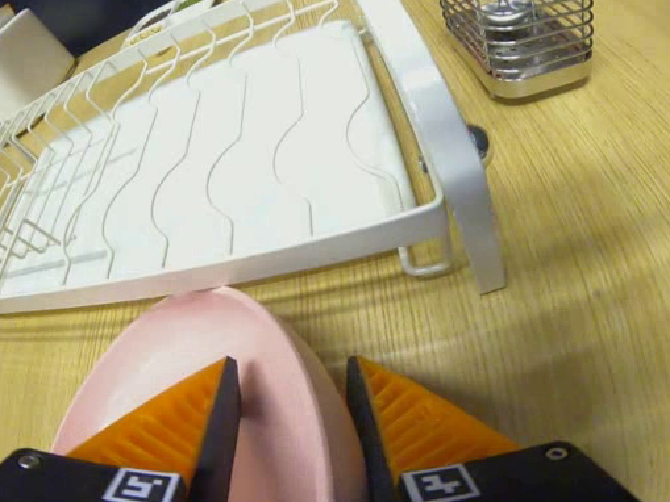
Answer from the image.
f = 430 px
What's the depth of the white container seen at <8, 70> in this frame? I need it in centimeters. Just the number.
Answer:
41.4
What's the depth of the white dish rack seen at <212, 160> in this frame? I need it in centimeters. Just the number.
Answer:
28.2
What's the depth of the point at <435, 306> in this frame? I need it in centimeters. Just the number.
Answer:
18.2
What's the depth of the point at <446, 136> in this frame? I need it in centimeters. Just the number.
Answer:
10.3
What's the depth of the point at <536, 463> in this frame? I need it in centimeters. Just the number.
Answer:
7.6
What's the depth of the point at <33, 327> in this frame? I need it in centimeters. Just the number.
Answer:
25.7
